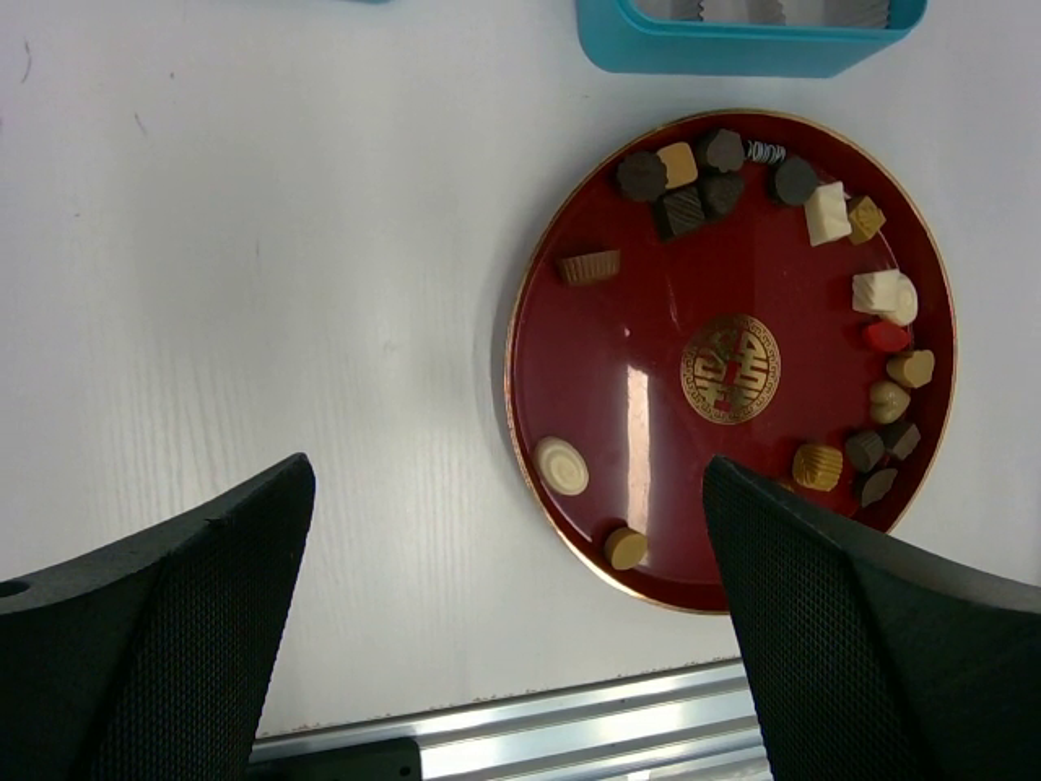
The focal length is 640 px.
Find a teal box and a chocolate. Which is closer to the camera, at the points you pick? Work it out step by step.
Teal box: at (623, 39), depth: about 32.9 cm
Chocolate: at (718, 150), depth: about 36.3 cm
Compare the depths: 32.9 < 36.3
Answer: teal box
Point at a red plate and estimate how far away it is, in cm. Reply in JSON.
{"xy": [597, 370], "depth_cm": 37.8}
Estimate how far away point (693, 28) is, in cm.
32.0
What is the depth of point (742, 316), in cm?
39.7
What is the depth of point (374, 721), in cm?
37.1
